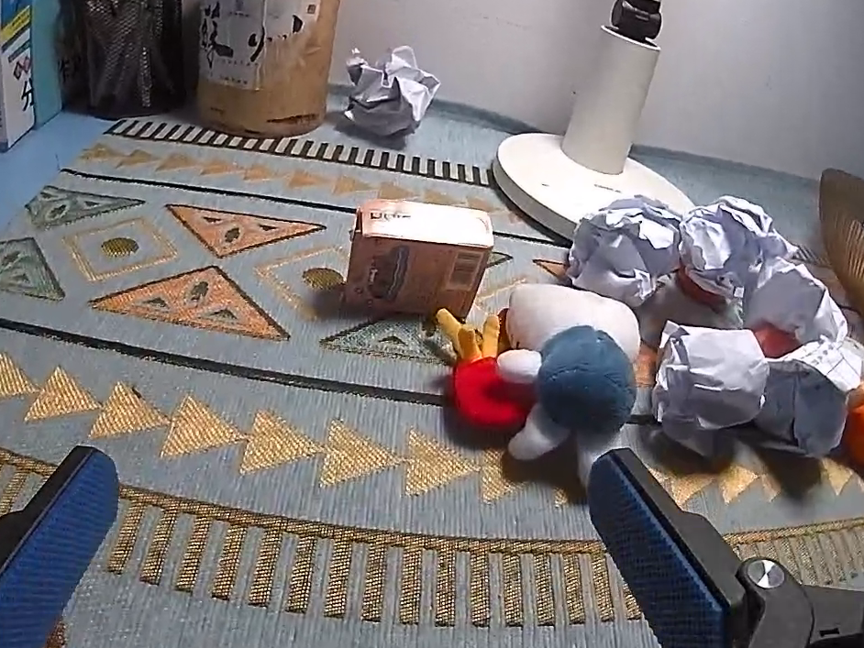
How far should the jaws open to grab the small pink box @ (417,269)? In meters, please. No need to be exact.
0.06 meters
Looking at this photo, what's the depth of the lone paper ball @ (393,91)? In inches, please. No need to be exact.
14 inches
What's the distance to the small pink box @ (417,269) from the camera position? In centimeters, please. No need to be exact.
23 centimeters
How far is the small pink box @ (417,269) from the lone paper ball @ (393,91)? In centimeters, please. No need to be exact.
18 centimeters
